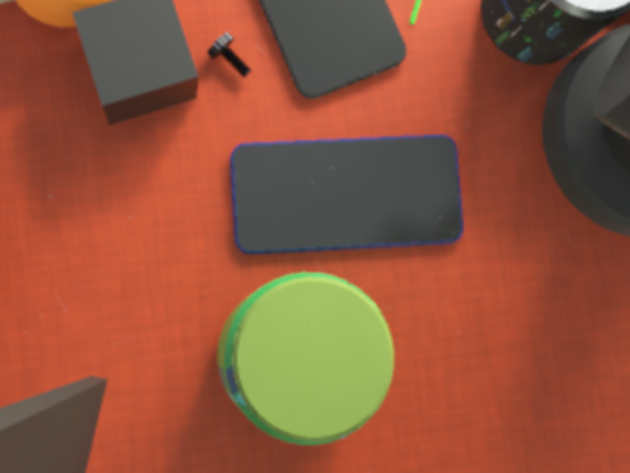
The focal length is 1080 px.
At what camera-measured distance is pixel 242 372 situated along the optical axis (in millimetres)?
532

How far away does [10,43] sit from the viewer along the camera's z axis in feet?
2.20

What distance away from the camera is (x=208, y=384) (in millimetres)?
667

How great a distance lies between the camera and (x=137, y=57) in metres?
0.62

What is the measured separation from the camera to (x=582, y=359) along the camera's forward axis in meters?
0.70
